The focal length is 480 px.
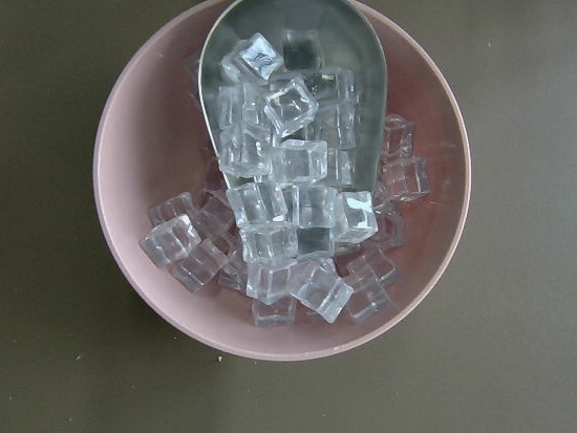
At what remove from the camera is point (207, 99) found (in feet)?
0.857

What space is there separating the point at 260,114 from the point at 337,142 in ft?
0.145

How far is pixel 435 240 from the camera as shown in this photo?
0.895ft

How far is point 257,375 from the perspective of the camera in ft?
1.129

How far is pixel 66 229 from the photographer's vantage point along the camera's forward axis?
35.1 cm

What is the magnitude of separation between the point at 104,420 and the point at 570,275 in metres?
0.351

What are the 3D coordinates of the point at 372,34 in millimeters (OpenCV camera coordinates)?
(42, -91, 242)

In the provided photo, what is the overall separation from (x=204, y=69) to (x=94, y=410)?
24.6 cm

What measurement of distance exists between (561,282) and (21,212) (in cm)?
39.4

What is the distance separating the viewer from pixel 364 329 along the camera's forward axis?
258mm

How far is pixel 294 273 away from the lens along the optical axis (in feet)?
0.873

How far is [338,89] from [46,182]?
0.223 m

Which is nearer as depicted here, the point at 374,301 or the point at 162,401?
the point at 374,301

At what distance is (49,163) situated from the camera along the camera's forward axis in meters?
0.354

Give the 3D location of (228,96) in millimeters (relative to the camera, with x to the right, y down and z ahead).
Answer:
(-33, -65, 265)

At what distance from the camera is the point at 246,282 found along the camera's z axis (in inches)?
11.59

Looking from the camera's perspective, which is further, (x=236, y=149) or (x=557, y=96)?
(x=557, y=96)

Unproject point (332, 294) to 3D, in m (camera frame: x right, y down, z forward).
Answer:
(0.023, 0.041, 0.252)

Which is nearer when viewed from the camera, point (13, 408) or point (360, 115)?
point (360, 115)

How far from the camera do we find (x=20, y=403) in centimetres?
34.2

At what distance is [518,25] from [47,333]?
1.350 ft
